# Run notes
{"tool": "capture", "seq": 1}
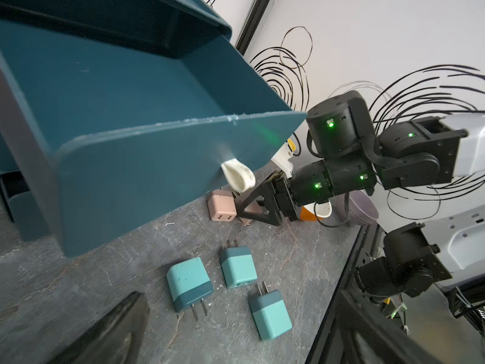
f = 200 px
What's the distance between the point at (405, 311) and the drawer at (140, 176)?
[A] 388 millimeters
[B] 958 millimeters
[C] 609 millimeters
[C]
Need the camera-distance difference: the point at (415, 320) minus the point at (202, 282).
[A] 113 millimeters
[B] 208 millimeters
[B]
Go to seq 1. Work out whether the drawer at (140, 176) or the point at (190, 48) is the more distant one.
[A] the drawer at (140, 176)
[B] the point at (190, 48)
[B]
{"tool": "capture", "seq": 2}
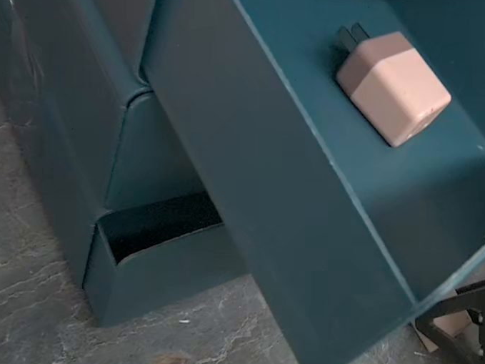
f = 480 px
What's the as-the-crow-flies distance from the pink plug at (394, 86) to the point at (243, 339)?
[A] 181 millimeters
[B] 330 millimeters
[A]
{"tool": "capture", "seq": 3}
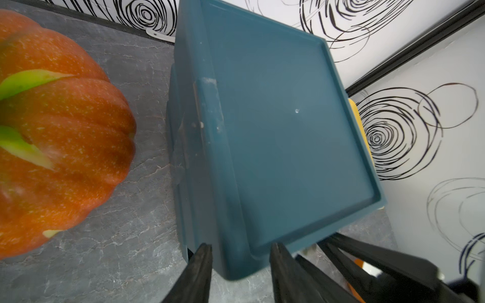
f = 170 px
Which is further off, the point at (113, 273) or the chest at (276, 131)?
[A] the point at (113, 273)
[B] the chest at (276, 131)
[A]
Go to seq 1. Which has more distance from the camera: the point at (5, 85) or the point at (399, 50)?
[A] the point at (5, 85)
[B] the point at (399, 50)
[B]
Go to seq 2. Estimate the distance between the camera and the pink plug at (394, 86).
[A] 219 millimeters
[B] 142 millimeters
[A]
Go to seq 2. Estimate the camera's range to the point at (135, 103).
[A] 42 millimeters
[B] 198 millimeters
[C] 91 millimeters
[B]
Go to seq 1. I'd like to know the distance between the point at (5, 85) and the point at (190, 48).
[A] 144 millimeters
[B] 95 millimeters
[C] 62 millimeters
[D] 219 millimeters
[D]
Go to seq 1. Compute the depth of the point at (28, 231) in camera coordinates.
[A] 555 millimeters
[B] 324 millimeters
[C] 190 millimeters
[C]
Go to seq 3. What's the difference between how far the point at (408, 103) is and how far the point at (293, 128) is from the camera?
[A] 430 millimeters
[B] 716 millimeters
[A]
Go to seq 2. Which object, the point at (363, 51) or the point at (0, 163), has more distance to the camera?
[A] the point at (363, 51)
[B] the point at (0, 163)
[B]
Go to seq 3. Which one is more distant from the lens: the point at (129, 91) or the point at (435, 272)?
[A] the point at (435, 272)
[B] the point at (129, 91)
[B]
